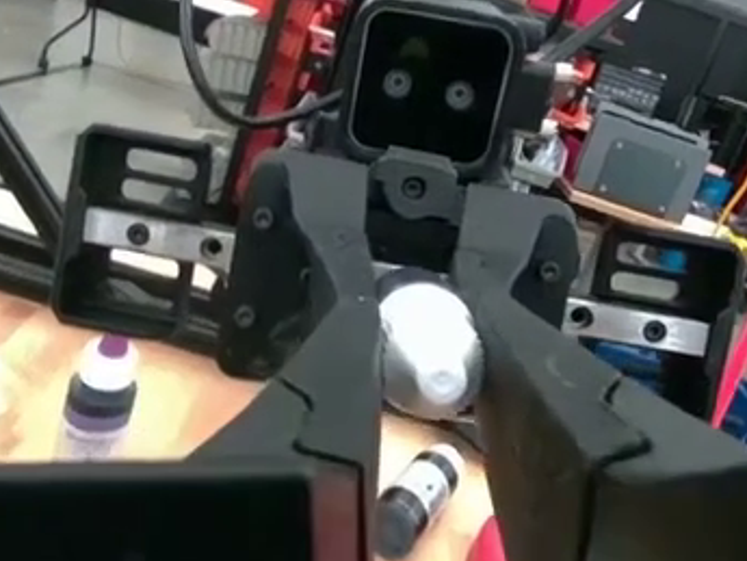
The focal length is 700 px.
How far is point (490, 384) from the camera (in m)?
0.087
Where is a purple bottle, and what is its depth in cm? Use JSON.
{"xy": [100, 399], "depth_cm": 34.6}
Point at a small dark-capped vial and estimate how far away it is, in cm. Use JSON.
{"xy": [412, 501], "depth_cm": 41.3}
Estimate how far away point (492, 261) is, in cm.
16.5
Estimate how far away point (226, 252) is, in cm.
19.2
